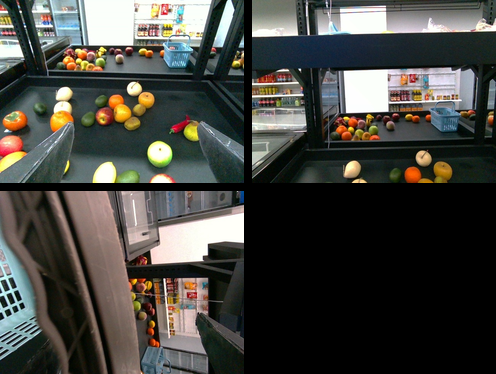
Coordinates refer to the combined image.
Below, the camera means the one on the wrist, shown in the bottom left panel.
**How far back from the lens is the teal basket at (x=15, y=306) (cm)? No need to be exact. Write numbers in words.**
thirty centimetres

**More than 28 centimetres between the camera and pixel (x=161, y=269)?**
yes

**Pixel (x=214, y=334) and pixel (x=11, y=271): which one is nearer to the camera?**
pixel (x=214, y=334)

